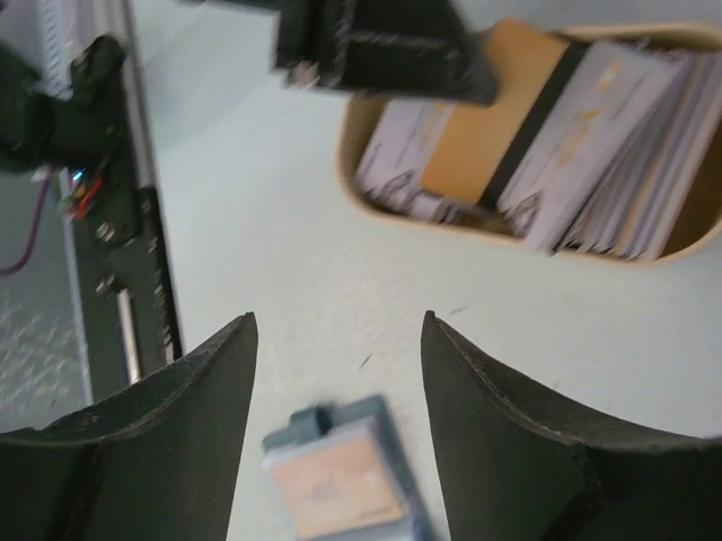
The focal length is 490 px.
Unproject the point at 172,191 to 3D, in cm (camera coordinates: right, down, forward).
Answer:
(-16.3, -6.8, 41.2)

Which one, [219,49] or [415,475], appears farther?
[219,49]

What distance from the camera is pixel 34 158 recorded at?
0.376m

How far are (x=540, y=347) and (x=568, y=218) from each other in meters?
0.080

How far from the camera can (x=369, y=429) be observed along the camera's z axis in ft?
0.976

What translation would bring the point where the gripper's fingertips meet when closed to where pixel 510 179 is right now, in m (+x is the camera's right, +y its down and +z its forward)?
(0.079, -0.061, 0.088)

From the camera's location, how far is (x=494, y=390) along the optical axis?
0.291 feet

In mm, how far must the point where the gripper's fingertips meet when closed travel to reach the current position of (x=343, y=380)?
184

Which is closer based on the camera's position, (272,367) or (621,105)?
(621,105)

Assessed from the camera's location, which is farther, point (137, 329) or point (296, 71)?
point (137, 329)

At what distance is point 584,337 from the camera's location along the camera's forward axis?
256 mm

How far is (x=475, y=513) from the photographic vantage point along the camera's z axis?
92 millimetres

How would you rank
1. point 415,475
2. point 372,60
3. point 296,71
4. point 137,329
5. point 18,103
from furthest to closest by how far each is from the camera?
point 137,329
point 18,103
point 415,475
point 372,60
point 296,71

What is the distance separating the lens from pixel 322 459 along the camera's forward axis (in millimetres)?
312

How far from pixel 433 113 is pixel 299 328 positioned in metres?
0.171

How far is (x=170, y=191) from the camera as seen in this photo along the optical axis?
0.413 metres

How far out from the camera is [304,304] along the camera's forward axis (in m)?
0.342

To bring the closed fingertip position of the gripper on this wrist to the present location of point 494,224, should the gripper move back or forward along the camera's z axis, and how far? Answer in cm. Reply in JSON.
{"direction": "forward", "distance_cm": 9.4}

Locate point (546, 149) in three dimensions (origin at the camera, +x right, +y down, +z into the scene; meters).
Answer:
(0.086, -0.056, 0.229)

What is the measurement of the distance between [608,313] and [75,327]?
0.467 metres

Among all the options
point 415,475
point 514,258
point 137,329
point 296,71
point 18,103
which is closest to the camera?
point 296,71

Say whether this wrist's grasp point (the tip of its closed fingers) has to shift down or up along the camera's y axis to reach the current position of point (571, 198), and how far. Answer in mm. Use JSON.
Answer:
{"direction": "up", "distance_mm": 49}

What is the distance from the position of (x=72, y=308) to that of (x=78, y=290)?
2.1 cm

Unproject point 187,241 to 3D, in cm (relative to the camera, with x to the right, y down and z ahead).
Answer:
(-14.5, -2.4, 40.1)

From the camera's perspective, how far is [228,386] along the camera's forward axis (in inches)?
4.32

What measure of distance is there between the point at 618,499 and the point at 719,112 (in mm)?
204

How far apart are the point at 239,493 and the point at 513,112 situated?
12.80 inches
